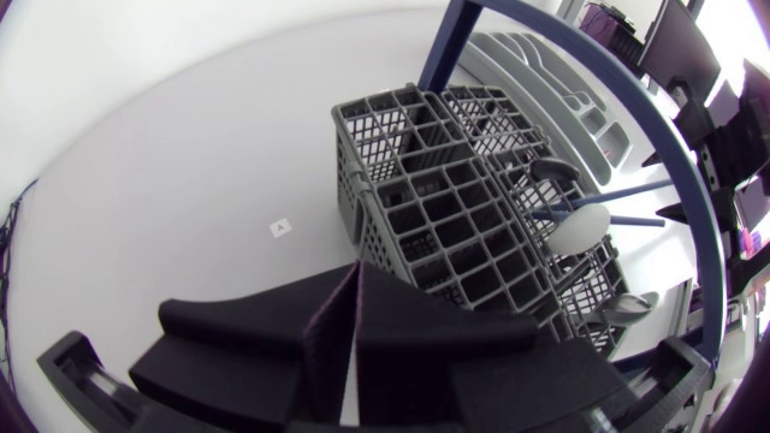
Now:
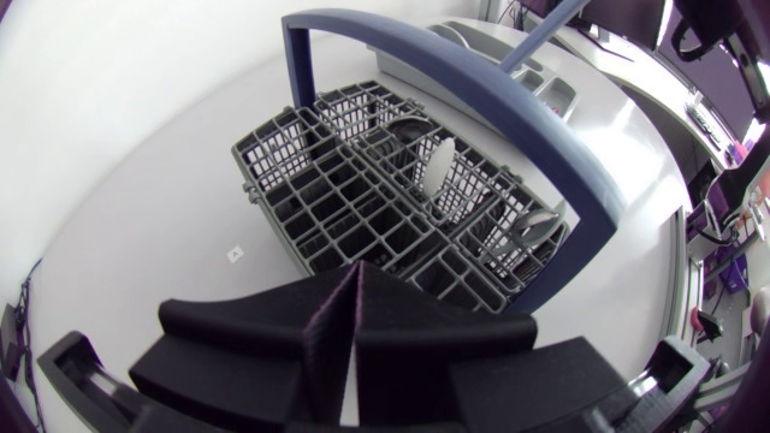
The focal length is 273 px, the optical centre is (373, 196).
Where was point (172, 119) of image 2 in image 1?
[219, 57]
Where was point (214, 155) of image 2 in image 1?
[268, 107]
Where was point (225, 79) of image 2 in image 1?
[287, 28]
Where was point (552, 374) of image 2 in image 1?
on the gripper
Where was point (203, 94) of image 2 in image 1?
[260, 38]
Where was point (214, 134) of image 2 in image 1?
[270, 83]
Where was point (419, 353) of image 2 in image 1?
on the gripper
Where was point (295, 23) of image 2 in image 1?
[482, 0]
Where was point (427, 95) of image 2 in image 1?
hidden
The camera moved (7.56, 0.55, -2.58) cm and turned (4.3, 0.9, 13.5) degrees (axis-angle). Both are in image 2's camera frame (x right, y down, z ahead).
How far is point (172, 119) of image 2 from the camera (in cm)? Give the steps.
In image 1: (219, 57)
Lens distortion: too large to triangulate
Depth ≈ 43.4 cm
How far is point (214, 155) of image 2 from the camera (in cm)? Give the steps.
In image 1: (268, 107)
Lens distortion: too large to triangulate
Depth ≈ 36.2 cm
